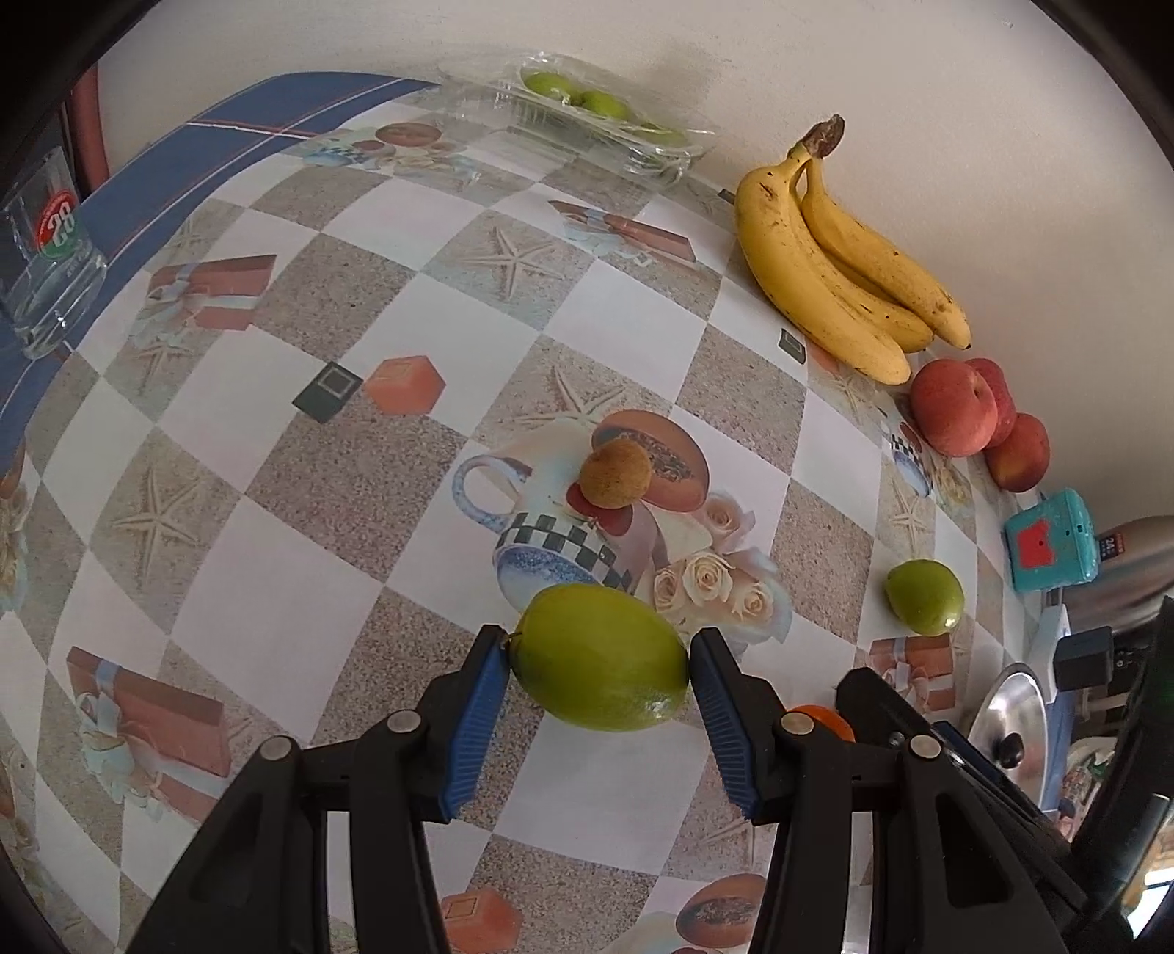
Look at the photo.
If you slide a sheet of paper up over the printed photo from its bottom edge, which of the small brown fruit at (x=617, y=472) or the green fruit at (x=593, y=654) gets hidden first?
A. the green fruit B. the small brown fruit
A.
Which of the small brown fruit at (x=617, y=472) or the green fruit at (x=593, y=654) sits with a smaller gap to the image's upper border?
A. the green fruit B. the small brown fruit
B.
